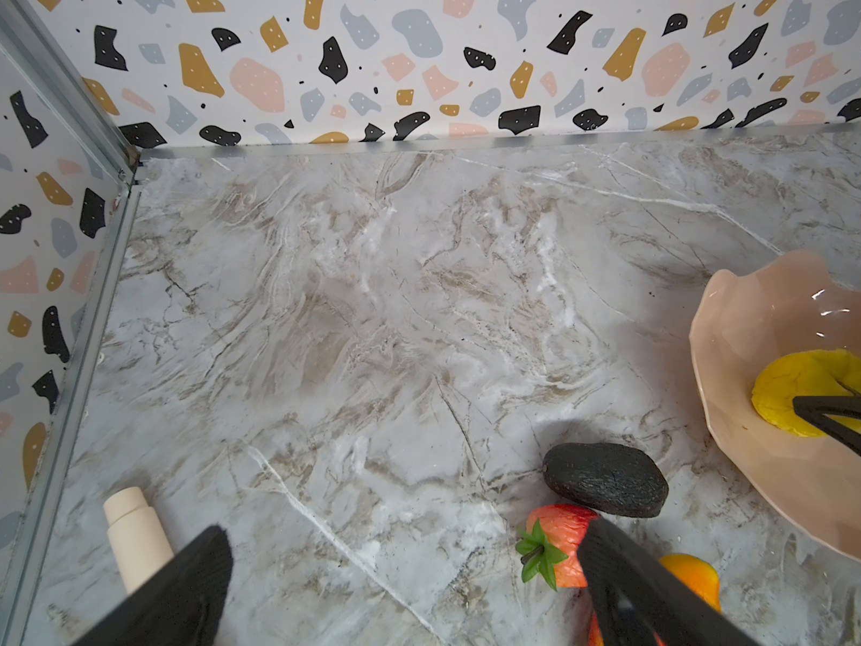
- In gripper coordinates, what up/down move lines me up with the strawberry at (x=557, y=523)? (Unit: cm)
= down by 15
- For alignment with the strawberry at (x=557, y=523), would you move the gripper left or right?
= right
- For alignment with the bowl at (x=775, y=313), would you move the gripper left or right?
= right
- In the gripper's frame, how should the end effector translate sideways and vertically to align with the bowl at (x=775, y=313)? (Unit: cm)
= right by 36, then down by 5
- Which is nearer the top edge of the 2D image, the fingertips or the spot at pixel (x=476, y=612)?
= the fingertips
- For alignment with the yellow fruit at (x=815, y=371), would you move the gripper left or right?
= right
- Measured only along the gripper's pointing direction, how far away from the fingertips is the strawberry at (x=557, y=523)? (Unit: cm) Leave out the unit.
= 11
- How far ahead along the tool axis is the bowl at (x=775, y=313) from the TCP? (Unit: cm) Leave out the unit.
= 26
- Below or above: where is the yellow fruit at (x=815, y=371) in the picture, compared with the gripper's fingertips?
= above
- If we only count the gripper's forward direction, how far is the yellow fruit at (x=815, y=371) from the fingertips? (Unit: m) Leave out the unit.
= 0.18
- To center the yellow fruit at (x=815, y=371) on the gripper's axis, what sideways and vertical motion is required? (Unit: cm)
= right by 33, then down by 7
